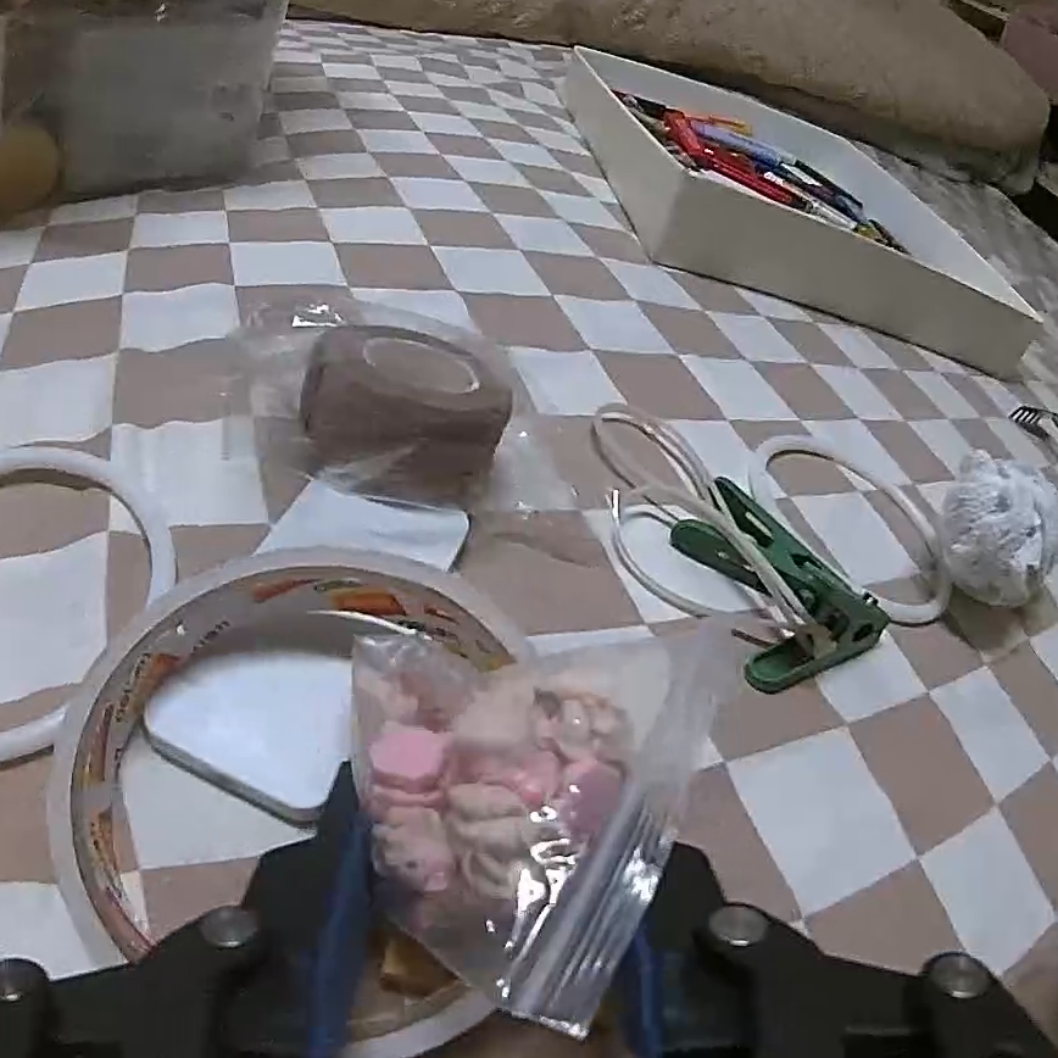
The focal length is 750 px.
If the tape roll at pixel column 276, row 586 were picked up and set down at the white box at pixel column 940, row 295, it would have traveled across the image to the right.
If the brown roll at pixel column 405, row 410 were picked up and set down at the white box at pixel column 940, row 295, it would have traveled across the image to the right.
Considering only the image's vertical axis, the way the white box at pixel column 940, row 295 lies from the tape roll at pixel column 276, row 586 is up.
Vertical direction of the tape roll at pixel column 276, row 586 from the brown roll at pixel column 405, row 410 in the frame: down
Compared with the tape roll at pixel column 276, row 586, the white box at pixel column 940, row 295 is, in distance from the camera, farther.
